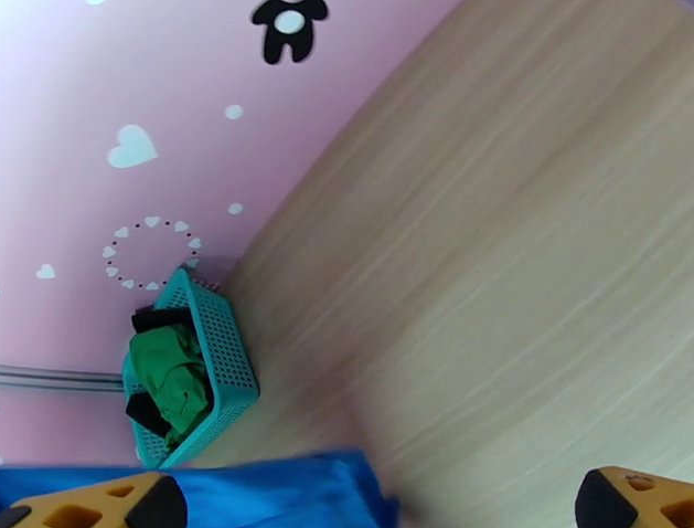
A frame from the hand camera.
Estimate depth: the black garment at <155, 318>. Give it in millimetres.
758 millimetres, roughly.

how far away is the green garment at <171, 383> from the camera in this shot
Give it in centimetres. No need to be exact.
I'd say 74 centimetres.

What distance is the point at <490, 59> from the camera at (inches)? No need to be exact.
Roughly 20 inches.

